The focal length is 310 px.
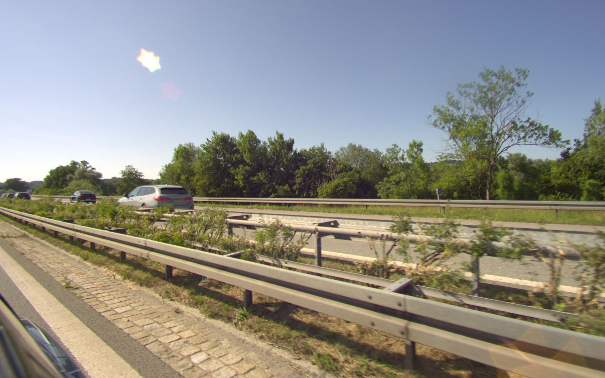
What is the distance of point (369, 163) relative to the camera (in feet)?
180

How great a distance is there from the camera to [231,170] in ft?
169

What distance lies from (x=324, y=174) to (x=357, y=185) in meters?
5.63

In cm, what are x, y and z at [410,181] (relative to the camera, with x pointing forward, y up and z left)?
(3816, 78, -1366)

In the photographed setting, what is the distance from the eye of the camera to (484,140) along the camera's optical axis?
103 ft

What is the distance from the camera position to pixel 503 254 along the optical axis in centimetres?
279

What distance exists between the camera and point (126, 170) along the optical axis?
67.8 metres

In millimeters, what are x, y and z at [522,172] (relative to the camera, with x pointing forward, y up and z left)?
(33057, 1626, -23634)

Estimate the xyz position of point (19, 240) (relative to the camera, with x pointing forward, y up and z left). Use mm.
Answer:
(10763, -1756, 9534)

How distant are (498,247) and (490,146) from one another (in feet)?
120

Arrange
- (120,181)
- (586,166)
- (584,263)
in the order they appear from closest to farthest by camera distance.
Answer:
(584,263) → (586,166) → (120,181)

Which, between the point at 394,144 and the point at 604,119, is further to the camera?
the point at 394,144

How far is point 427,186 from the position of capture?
36.8 meters

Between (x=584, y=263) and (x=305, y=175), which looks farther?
(x=305, y=175)

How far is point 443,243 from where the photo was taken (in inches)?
123

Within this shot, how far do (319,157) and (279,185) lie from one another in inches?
311

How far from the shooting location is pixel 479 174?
110ft

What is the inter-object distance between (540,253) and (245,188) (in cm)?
5168

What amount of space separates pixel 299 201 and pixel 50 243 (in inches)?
517

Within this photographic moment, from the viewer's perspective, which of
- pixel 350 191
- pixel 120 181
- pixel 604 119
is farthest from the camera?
pixel 120 181

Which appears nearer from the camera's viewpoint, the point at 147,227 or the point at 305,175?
the point at 147,227

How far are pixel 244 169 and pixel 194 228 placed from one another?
141ft

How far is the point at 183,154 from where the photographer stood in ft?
188
